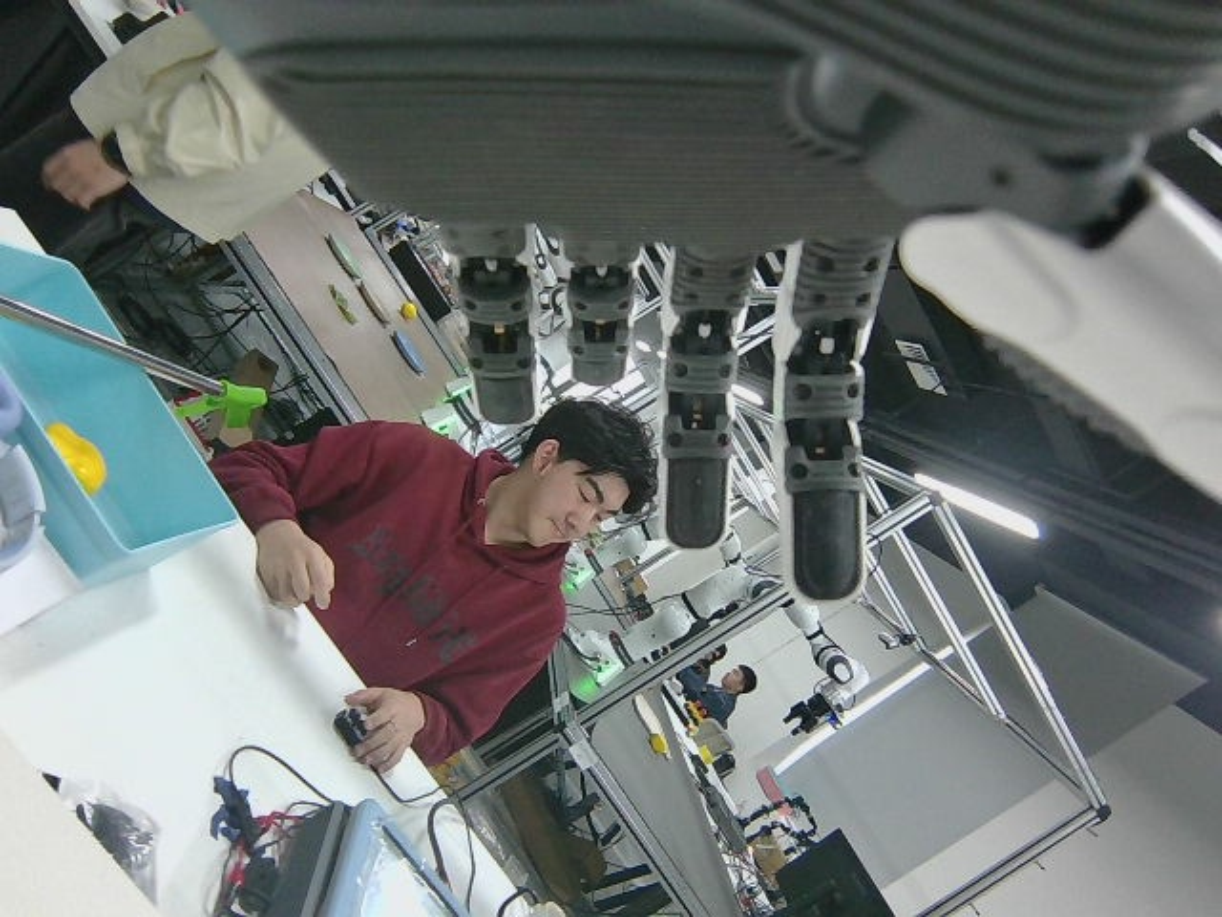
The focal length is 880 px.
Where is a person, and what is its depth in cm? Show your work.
Position in the image: (447, 553)
Opposite edges: (425, 429), (482, 736)
Size in the image = sqrt((482 - 425)**2 + (736 - 429)**2) = 312 px
Physical size ~ 54.0 cm
Depth = focal length * physical size / size in the image = 880 * 54.0 / 312 = 152.3 cm
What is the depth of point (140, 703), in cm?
79.1
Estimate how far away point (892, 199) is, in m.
0.096
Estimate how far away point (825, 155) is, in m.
0.091
